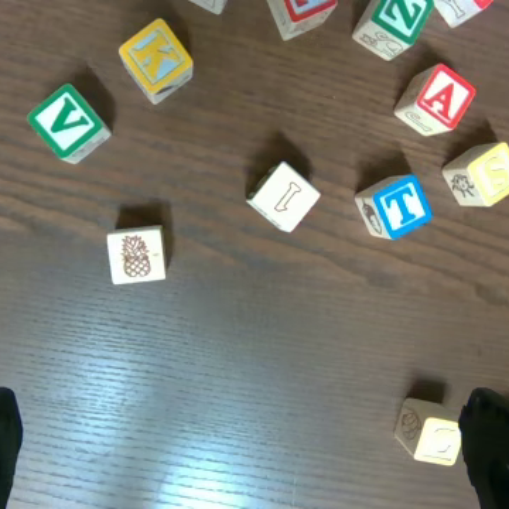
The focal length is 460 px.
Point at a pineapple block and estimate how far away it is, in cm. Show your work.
Location: (137, 242)
Edges: (109, 258), (163, 252)
Apparent size = sqrt((163 - 109)**2 + (258 - 252)**2) = 54 px
Real size ~ 3.1 cm
Distance from the camera = focal length * real size / apparent size = 460 * 3.1 / 54 = 26.4 cm
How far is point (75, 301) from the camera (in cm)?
29.1
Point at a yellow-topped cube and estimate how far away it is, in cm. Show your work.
Location: (156, 58)
Edges: (133, 79), (180, 44)
Apparent size = sqrt((180 - 133)**2 + (79 - 44)**2) = 59 px
Real size ~ 3.2 cm
Distance from the camera = focal length * real size / apparent size = 460 * 3.2 / 59 = 24.9 cm
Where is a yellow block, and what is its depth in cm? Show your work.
Location: (498, 177)
Edges: (485, 152), (507, 195)
Apparent size = sqrt((507 - 485)**2 + (195 - 152)**2) = 48 px
Real size ~ 3.0 cm
Distance from the camera = focal length * real size / apparent size = 460 * 3.0 / 48 = 28.8 cm
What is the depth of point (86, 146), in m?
0.26
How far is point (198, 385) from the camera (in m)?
0.31
